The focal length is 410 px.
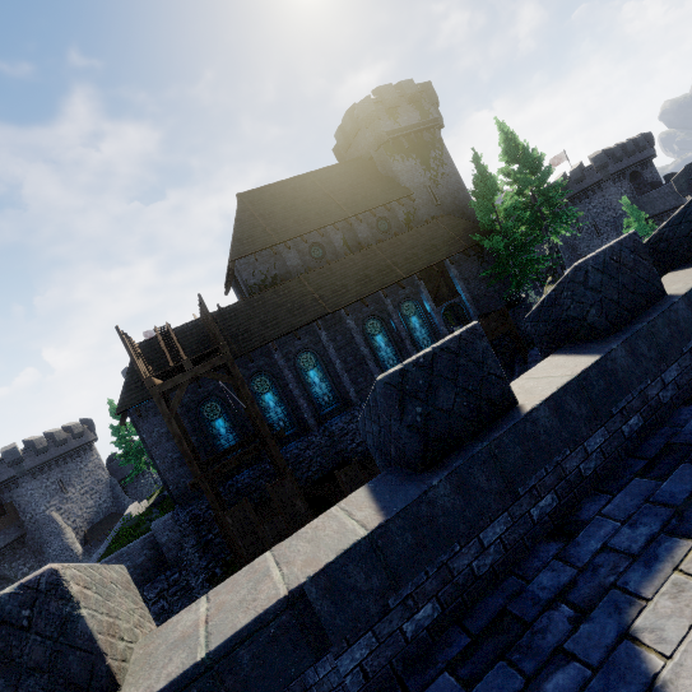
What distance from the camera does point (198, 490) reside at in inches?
887

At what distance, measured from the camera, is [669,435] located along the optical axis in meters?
4.24

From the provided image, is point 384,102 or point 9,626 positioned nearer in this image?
point 9,626

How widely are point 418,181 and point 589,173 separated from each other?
27583 millimetres

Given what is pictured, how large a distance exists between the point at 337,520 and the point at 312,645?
94cm

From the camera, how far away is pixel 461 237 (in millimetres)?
30018

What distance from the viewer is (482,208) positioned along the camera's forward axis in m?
26.7

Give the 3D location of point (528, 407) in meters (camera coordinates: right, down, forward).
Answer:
(1.84, 0.60, 4.05)

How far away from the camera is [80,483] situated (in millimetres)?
51165

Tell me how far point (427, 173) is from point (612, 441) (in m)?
33.1

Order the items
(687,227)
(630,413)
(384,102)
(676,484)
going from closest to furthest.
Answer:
(676,484) < (630,413) < (687,227) < (384,102)

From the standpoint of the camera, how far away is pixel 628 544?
3241mm

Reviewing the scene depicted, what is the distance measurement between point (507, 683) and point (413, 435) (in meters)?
1.82

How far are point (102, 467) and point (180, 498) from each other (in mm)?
40211

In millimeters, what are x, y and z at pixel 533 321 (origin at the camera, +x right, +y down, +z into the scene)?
(2729, -370, 5769)

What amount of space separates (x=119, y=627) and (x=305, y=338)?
72.2ft

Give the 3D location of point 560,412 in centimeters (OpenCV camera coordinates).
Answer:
(218, 66, 406)

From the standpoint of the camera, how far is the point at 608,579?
3081mm

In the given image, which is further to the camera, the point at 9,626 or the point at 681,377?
the point at 681,377

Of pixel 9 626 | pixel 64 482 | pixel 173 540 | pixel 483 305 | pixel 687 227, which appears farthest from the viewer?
pixel 64 482

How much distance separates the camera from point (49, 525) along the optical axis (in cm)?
4597

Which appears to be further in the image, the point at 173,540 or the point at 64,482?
the point at 64,482

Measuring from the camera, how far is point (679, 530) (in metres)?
3.14
